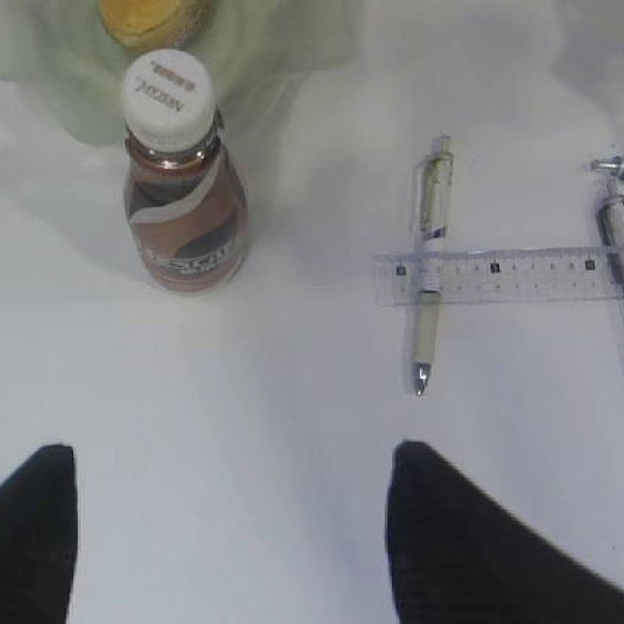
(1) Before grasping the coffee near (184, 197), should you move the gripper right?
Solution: No
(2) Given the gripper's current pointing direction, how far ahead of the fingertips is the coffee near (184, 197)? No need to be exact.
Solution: Roughly 7 inches ahead of the tips.
